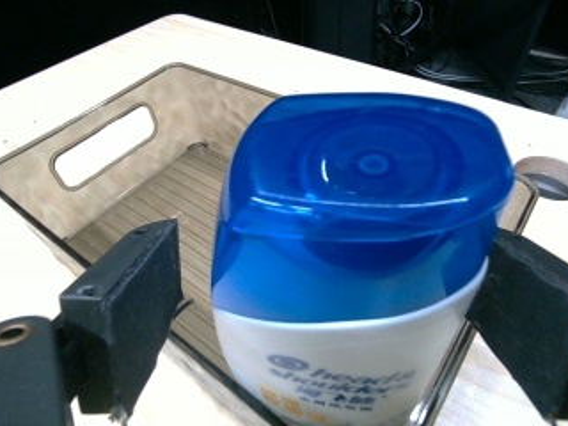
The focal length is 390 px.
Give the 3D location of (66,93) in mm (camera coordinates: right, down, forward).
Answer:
(-249, -137, 437)

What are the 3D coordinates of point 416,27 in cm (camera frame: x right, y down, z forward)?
(51.9, -72.9, 151.1)

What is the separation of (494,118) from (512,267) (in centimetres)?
30.4

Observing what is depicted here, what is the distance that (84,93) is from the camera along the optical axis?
43.0 cm

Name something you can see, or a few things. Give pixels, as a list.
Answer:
- clear brown bin (173, 107)
- blue cap (359, 187)

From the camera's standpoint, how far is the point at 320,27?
1302mm

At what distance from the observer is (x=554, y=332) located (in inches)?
2.66

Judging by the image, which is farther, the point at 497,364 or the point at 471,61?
the point at 471,61

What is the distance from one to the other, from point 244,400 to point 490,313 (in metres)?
0.080

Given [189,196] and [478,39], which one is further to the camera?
[478,39]

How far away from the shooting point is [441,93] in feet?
1.184

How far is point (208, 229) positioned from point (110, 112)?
10.5cm

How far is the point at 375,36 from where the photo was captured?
127.4 centimetres

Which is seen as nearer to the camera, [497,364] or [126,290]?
[126,290]

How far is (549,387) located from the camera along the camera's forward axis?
0.069 metres

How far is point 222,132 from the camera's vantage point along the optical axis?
316mm

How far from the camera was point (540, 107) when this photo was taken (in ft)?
4.450

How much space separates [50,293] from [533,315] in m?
0.272
